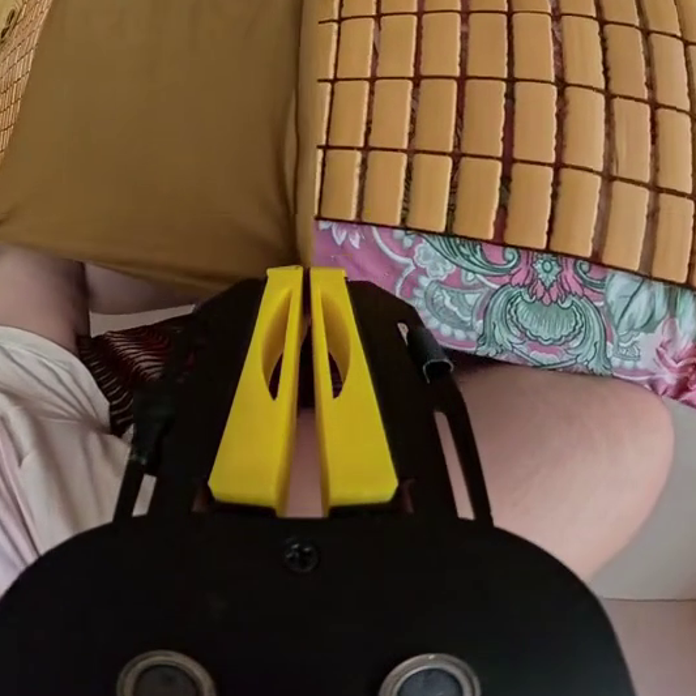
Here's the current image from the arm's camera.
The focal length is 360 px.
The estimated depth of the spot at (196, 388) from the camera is 3 inches.
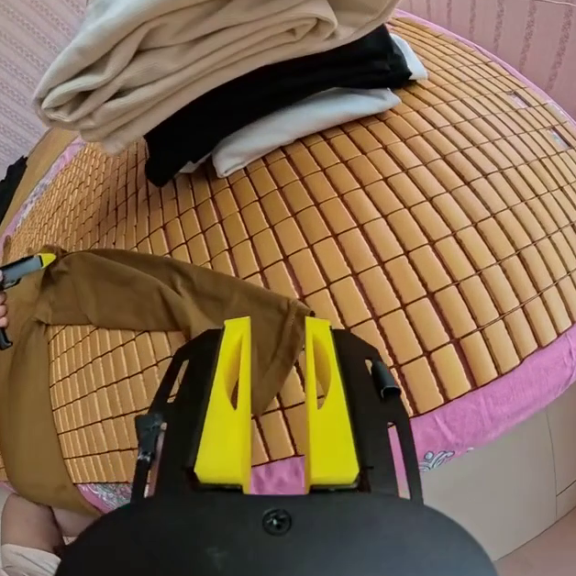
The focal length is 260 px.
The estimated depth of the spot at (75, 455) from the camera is 9 inches.
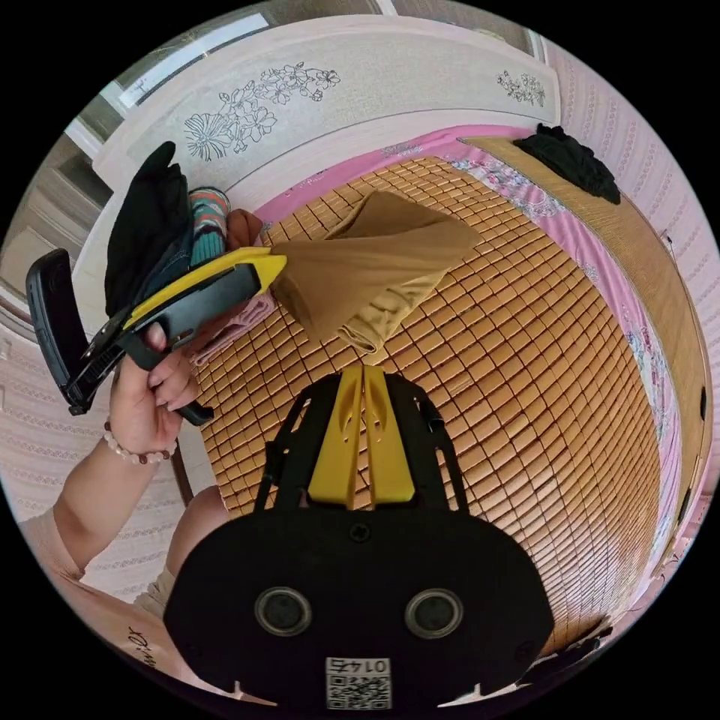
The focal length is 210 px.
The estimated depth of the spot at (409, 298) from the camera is 12 inches.
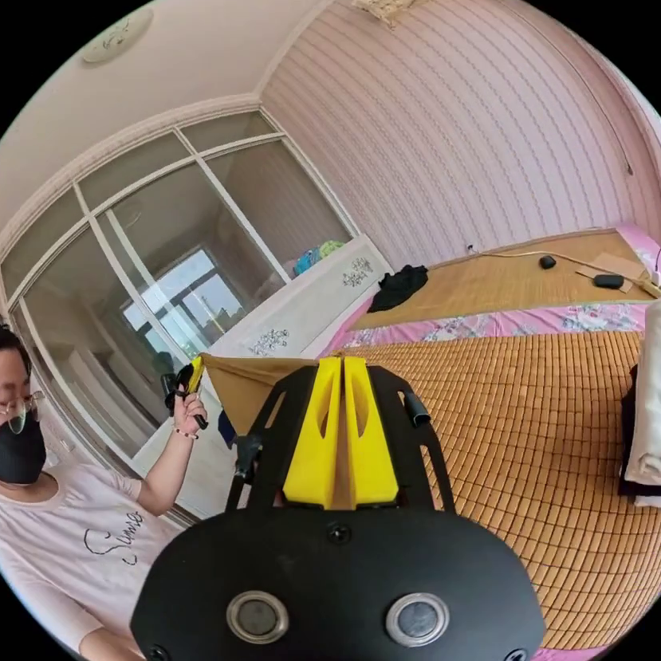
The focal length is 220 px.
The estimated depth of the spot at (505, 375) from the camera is 20 inches.
